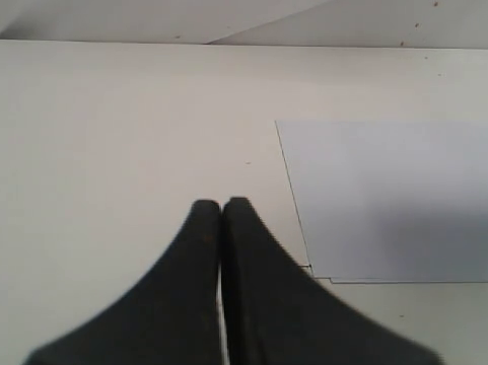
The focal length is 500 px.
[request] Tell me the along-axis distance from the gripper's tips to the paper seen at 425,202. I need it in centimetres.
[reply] 28.3 centimetres
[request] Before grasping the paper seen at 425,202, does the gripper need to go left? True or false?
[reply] False
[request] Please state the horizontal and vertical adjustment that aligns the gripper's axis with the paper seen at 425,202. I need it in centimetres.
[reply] Right: 17.9 centimetres; down: 14.6 centimetres
